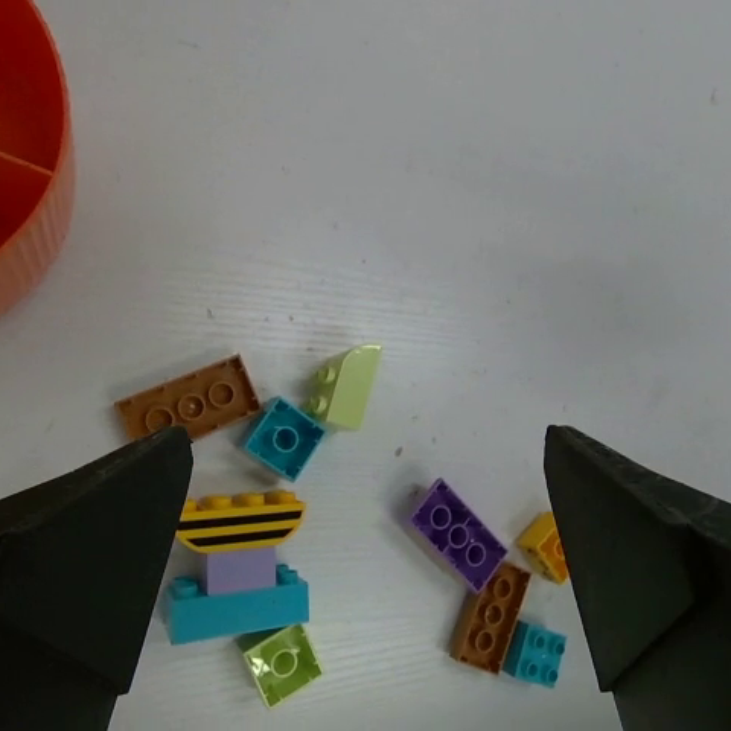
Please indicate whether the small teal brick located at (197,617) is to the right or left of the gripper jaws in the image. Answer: left
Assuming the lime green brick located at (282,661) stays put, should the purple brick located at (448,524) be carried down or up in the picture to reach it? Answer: down
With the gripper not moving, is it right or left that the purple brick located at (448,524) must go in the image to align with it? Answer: left
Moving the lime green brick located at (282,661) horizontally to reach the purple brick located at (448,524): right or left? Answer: right
